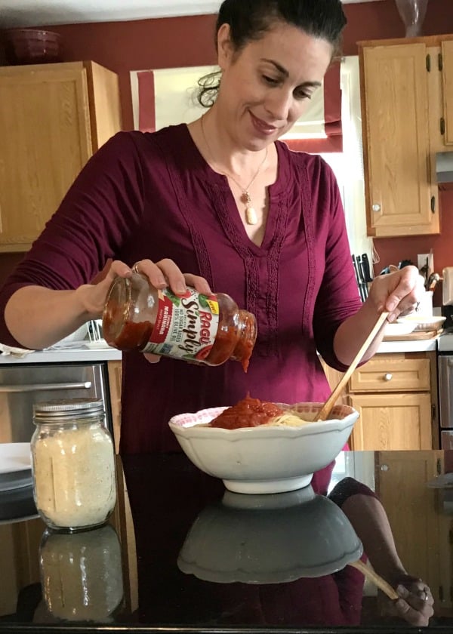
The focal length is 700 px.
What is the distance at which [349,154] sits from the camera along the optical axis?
3.31 meters

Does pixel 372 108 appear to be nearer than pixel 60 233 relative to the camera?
No

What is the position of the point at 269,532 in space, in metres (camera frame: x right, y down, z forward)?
(0.04, 0.23, 0.73)

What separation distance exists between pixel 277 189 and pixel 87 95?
209 cm

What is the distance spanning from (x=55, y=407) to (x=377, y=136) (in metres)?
2.45

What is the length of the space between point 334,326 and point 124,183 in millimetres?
474

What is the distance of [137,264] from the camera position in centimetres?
85

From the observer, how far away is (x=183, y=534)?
74 centimetres

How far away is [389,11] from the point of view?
10.3 ft

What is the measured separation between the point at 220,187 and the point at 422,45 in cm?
199

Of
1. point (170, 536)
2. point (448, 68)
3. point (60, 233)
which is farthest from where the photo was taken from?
point (448, 68)

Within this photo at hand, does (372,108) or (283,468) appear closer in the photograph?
(283,468)

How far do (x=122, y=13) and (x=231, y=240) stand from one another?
8.30 ft

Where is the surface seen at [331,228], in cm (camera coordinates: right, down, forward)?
(20, -17, 133)

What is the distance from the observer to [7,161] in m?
3.13

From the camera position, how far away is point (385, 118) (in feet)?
9.47

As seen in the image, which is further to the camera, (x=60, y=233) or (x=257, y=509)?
(x=60, y=233)

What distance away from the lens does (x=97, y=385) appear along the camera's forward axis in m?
2.66

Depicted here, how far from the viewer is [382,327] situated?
1109mm

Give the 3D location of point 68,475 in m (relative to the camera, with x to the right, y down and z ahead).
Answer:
(-0.17, 0.17, 0.75)

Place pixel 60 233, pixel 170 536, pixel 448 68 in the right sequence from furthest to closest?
pixel 448 68
pixel 60 233
pixel 170 536

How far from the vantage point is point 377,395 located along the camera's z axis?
2.64m

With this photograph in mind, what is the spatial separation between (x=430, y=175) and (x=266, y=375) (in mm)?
1950
